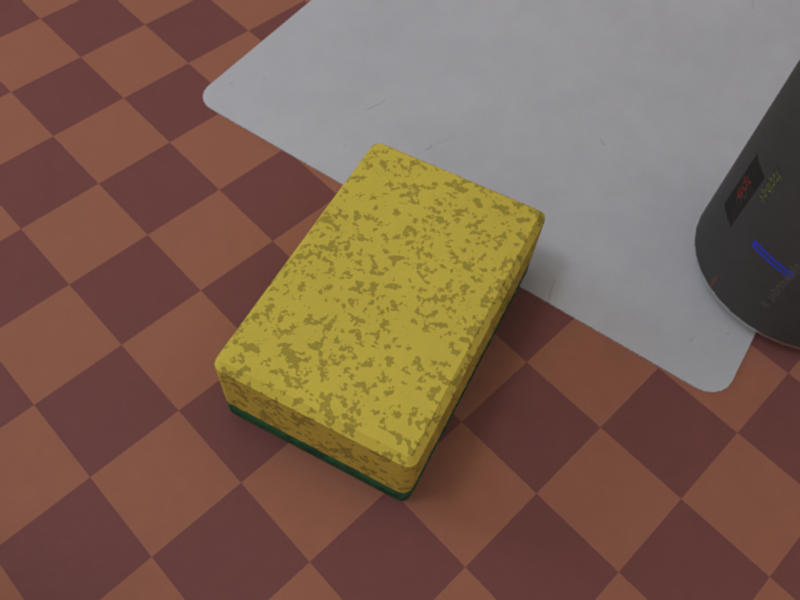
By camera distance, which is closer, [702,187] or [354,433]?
[354,433]

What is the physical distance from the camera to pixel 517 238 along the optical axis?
0.22 m

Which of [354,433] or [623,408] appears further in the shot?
[623,408]

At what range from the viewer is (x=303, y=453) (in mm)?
213

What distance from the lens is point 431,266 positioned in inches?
8.31

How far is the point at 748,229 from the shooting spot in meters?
0.22

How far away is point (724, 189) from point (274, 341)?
0.472 feet

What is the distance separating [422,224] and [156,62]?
14.0 centimetres

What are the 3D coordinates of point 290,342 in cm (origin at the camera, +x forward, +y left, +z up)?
(19.6, 2.8, -1.1)

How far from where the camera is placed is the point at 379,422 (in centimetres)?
18.6

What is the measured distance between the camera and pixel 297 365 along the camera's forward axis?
0.19 metres

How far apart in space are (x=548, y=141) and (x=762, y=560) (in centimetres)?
15.4

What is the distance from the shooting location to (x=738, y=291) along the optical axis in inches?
9.13

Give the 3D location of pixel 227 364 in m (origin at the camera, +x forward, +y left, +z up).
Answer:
(0.192, 0.043, -0.016)

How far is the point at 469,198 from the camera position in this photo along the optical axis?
0.736 ft

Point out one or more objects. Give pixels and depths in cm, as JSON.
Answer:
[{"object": "sponge", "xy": [381, 318], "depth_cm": 20.2}]

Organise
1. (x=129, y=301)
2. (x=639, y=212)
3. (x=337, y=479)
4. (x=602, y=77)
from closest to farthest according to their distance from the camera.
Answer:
(x=337, y=479)
(x=129, y=301)
(x=639, y=212)
(x=602, y=77)

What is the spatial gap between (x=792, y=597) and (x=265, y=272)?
0.17m
